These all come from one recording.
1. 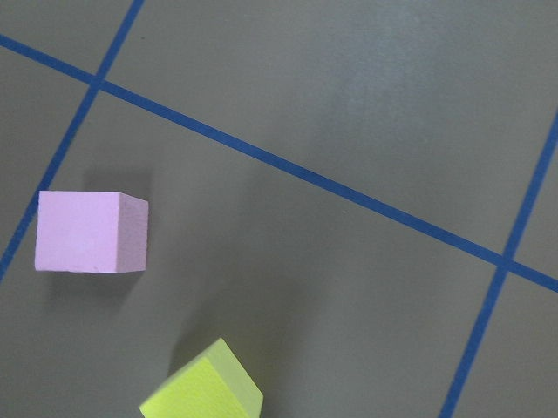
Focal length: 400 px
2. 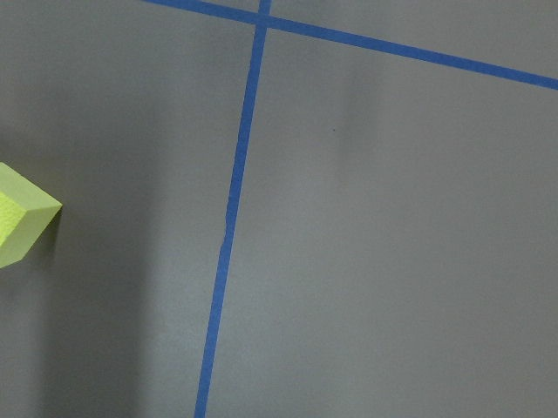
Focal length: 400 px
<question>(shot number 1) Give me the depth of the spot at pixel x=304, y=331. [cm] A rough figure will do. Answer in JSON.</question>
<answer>{"estimate_cm": 35}</answer>
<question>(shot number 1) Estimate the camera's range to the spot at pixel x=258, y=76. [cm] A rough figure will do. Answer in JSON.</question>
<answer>{"estimate_cm": 37}</answer>
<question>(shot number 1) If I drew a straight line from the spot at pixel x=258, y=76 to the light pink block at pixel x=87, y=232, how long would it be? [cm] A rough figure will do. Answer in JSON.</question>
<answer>{"estimate_cm": 20}</answer>
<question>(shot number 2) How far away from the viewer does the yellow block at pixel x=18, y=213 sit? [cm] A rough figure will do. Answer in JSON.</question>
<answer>{"estimate_cm": 28}</answer>
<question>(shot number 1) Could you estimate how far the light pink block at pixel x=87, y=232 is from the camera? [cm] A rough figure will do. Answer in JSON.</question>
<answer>{"estimate_cm": 30}</answer>
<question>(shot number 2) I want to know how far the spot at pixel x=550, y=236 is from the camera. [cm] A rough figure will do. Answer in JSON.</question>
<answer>{"estimate_cm": 41}</answer>
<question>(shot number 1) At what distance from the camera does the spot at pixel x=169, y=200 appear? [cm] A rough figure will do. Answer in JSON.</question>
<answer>{"estimate_cm": 36}</answer>
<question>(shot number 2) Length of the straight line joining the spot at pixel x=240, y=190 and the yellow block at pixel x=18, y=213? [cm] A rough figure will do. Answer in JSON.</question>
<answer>{"estimate_cm": 17}</answer>
